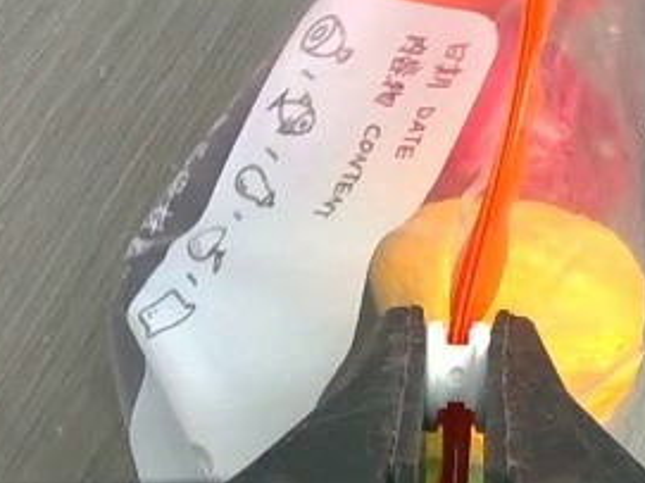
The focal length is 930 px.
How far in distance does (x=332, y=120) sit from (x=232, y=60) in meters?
0.221

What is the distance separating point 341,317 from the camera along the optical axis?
16.3 centimetres

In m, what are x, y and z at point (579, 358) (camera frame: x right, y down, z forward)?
(0.047, 0.021, 0.166)

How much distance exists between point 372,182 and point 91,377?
0.213m

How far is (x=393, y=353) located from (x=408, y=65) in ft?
0.258

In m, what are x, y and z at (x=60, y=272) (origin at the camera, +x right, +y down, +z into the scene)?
(-0.095, 0.011, 0.363)

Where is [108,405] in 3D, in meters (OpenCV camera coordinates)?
(-0.076, 0.059, 0.353)

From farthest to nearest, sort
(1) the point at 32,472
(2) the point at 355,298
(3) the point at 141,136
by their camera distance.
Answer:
(3) the point at 141,136 > (1) the point at 32,472 > (2) the point at 355,298

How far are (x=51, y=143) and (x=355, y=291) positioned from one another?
242 millimetres

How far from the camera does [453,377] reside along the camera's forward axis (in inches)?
4.91

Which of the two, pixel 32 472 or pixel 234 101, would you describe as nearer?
pixel 32 472

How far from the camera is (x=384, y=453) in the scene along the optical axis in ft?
0.292

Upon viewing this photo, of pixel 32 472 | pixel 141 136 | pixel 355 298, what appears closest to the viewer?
pixel 355 298

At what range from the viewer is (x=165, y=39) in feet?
1.289

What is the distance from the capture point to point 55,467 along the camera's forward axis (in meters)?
0.345

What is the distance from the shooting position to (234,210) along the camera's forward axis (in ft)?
0.615

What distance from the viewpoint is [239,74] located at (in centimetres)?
39.4

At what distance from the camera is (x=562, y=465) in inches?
3.32

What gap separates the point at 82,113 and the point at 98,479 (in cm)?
13.9

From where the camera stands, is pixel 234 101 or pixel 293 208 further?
pixel 234 101

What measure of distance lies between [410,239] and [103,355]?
22.4cm

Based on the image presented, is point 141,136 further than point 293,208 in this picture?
Yes

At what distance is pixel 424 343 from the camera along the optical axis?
0.127m
